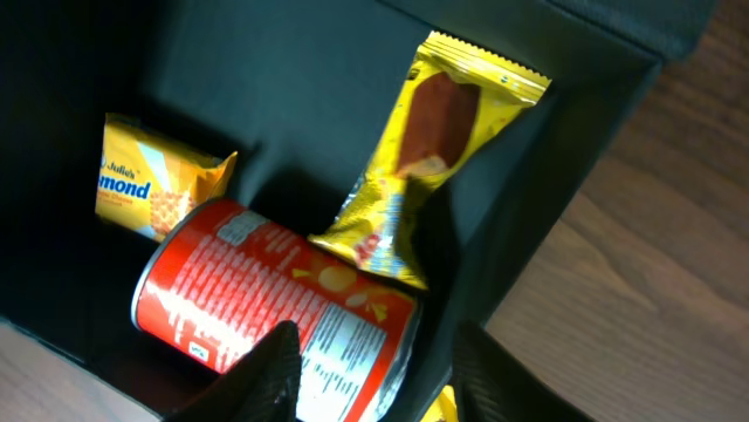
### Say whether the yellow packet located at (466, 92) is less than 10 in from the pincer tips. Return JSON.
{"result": true}

